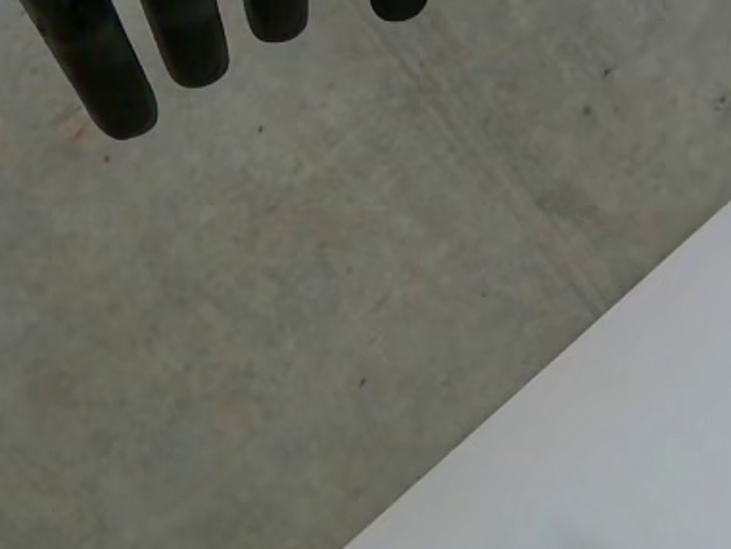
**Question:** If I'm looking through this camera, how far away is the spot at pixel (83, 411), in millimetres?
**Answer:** 625 millimetres.

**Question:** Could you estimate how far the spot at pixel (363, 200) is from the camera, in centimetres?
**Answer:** 64.6 centimetres.

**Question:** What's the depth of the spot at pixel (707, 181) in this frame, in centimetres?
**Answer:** 68.6 centimetres.

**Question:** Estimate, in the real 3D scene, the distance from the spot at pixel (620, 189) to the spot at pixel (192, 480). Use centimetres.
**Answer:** 45.6 centimetres.

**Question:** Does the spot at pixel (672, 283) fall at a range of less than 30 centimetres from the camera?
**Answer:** No.

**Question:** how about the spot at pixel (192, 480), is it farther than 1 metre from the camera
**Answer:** No.

